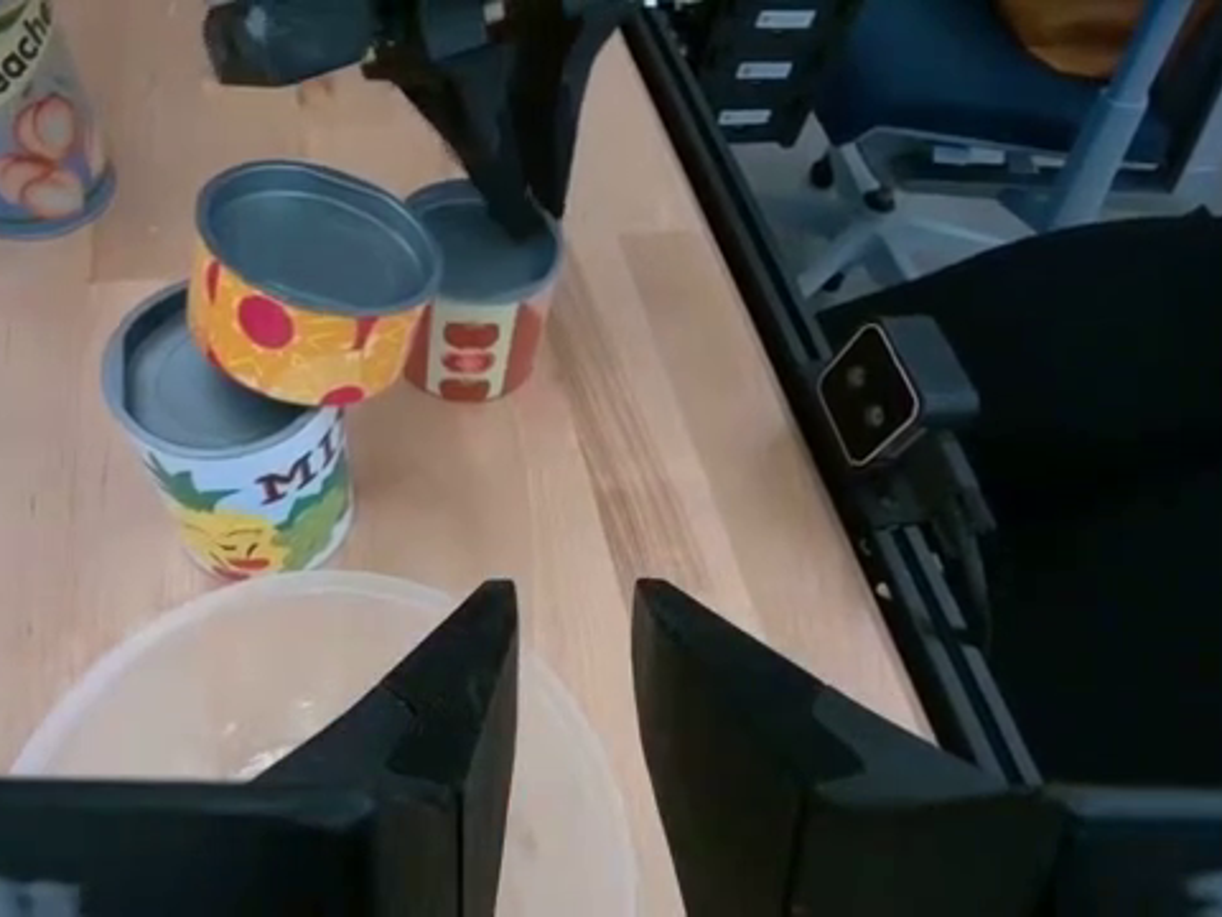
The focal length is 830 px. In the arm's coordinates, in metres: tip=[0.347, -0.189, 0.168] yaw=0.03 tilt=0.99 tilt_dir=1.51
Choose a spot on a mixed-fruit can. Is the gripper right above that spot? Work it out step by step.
Mixed-fruit can: pixel (238, 485)
Going straight down, the gripper lands at: (456, 865)
Gap right in the image: about -0.068 m
Gap up in the image: about 0.080 m
Image right, in the arm's axes = (cos(yaw), sin(yaw)) = (cos(0.03), sin(0.03)) = (1.000, 0.030)
Image up, in the arm's axes = (-sin(yaw), cos(yaw)) = (-0.030, 1.000)
Move = gap right * image right + gap up * image up = -0.068 * (1.000, 0.030) + 0.080 * (-0.030, 1.000) = (-0.070, 0.078) m
Target = tip + move = (0.347, -0.189) + (-0.070, 0.078) = (0.277, -0.111) m
Distance to move = sqrt((-0.070)^2 + 0.078^2) = 0.105 m
Lined up (within 0.02 m)? 0.105 >= 0.02, so no
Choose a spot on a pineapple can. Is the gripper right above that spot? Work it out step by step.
Pineapple can: pixel (311, 281)
Going straight down, the gripper lands at: (456, 865)
Gap right in the image: about -0.051 m
Gap up in the image: about 0.114 m
Image right, in the arm's axes = (cos(yaw), sin(yaw)) = (cos(0.03), sin(0.03)) = (1.000, 0.030)
Image up, in the arm's axes = (-sin(yaw), cos(yaw)) = (-0.030, 1.000)
Move = gap right * image right + gap up * image up = -0.051 * (1.000, 0.030) + 0.114 * (-0.030, 1.000) = (-0.054, 0.112) m
Target = tip + move = (0.347, -0.189) + (-0.054, 0.112) = (0.293, -0.077) m
Distance to move = sqrt((-0.054)^2 + 0.112^2) = 0.124 m
Lined up (within 0.02 m)? 0.124 >= 0.02, so no
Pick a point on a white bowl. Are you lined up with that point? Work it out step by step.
White bowl: pixel (258, 699)
Going straight down, the gripper lands at: (456, 865)
Gap right in the image: about -0.063 m
Gap up in the image: about 0.043 m
Image right, in the arm's axes = (cos(yaw), sin(yaw)) = (cos(0.03), sin(0.03)) = (1.000, 0.030)
Image up, in the arm's axes = (-sin(yaw), cos(yaw)) = (-0.030, 1.000)
Move = gap right * image right + gap up * image up = -0.063 * (1.000, 0.030) + 0.043 * (-0.030, 1.000) = (-0.064, 0.041) m
Target = tip + move = (0.347, -0.189) + (-0.064, 0.041) = (0.283, -0.148) m
Distance to move = sqrt((-0.064)^2 + 0.041^2) = 0.076 m
Lined up (within 0.02 m)? 0.076 >= 0.02, so no
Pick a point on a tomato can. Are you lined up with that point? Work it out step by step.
Tomato can: pixel (479, 334)
Going straight down, the gripper lands at: (456, 865)
Gap right in the image: about 0.000 m
Gap up in the image: about 0.165 m
Image right, in the arm's axes = (cos(yaw), sin(yaw)) = (cos(0.03), sin(0.03)) = (1.000, 0.030)
Image up, in the arm's axes = (-sin(yaw), cos(yaw)) = (-0.030, 1.000)
Move = gap right * image right + gap up * image up = 0.000 * (1.000, 0.030) + 0.165 * (-0.030, 1.000) = (-0.005, 0.165) m
Target = tip + move = (0.347, -0.189) + (-0.005, 0.165) = (0.342, -0.024) m
Distance to move = sqrt((-0.005)^2 + 0.165^2) = 0.165 m
Lined up (within 0.02 m)? 0.165 >= 0.02, so no
